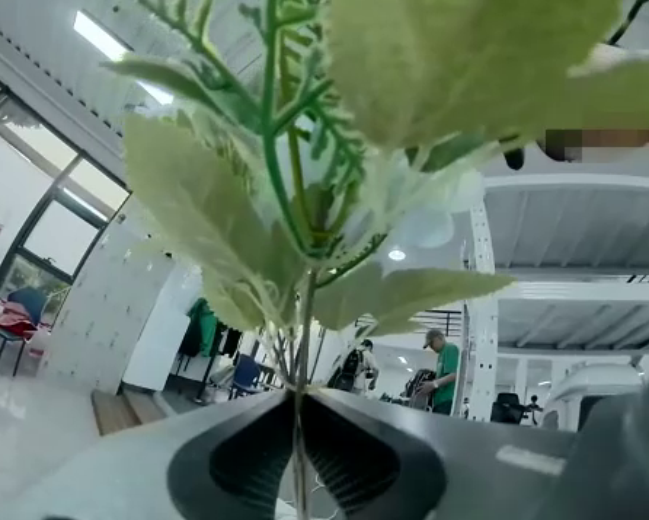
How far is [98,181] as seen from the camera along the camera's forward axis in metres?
1.981

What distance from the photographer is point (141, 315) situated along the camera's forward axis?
1.950 m

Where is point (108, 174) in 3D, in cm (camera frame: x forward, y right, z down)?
(206.3, -283.8, -127.8)

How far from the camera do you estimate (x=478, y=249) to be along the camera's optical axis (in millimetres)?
601

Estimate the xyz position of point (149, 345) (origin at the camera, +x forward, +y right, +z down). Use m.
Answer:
(1.962, -2.051, 0.987)

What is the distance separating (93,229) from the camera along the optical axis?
1916 mm

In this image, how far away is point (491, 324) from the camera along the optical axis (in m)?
0.475

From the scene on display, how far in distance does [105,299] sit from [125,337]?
0.489 meters

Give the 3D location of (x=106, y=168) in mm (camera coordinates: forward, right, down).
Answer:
(1974, -2763, -1318)

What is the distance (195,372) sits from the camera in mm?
2554

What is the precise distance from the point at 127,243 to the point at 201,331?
157.5 cm

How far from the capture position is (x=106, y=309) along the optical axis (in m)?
1.625

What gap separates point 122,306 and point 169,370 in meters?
0.995

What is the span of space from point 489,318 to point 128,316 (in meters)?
2.950

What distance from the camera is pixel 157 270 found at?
86.75 inches

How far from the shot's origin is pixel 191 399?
86.54 inches
